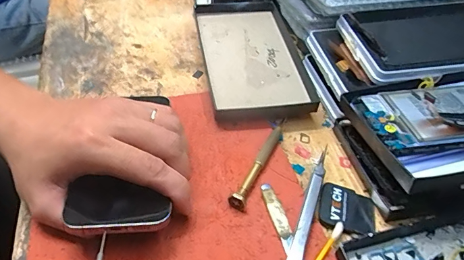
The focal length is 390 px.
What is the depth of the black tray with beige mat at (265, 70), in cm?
41.8
